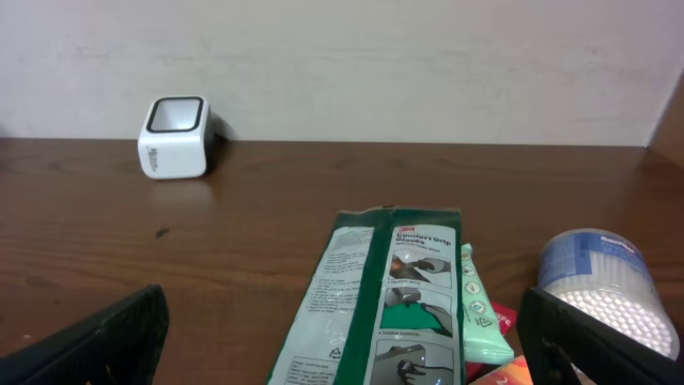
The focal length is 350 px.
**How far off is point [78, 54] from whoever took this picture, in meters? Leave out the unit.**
0.550

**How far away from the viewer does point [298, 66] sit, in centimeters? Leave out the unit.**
55.3

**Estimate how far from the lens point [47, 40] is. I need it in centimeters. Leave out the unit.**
54.0

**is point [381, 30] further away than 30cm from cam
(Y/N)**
Y

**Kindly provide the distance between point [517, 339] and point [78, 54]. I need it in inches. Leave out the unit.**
28.0

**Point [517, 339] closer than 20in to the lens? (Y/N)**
Y

